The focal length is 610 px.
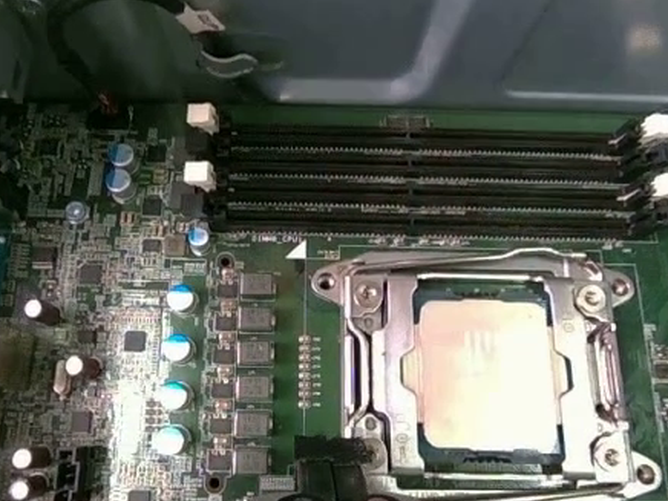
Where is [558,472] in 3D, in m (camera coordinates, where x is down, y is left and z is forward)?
(0.064, -0.064, 0.180)

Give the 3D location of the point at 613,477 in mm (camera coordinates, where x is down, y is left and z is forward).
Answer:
(65, -80, 180)

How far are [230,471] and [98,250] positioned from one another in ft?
0.263

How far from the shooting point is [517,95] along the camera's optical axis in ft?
0.685

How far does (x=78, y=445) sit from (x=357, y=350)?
0.087 meters

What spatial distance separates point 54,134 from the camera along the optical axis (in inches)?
7.88

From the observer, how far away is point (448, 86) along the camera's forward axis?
0.203 m

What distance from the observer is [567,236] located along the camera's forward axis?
0.202m

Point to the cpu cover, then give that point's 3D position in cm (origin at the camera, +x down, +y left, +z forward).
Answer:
(388, 360), at (3.3, -1.6, 18.3)

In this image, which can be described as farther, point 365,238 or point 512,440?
point 365,238

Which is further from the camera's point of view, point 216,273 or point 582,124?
point 582,124

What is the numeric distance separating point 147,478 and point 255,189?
0.094 meters

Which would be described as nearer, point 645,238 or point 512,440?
point 512,440

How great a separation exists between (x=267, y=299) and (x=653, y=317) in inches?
4.83

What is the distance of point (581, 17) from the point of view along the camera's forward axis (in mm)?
170

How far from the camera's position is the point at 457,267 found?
19.7 cm

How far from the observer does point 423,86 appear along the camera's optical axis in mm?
205

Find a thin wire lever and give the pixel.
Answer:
(461, 258)

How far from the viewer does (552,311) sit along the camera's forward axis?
0.623 ft
